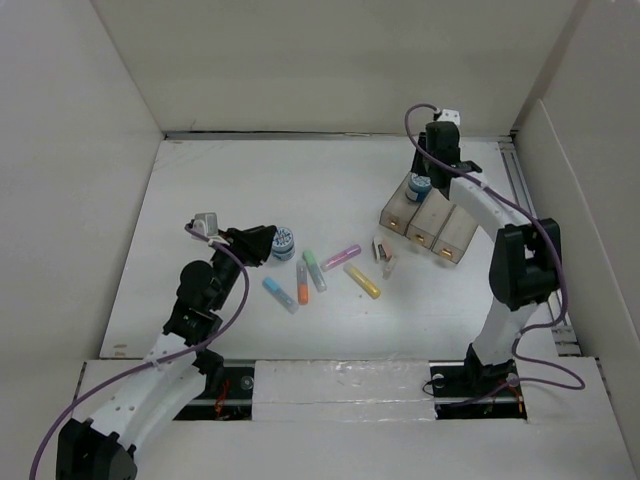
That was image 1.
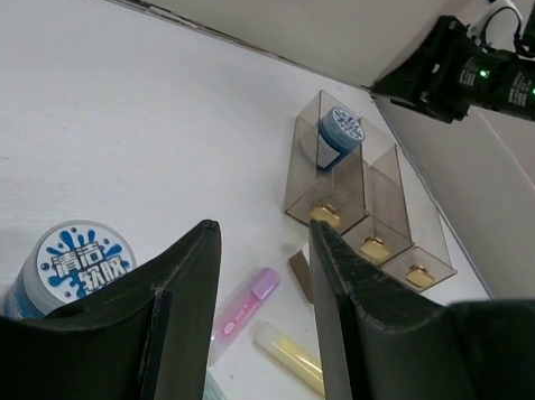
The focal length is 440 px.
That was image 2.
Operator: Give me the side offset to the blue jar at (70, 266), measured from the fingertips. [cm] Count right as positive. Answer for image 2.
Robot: -12.0
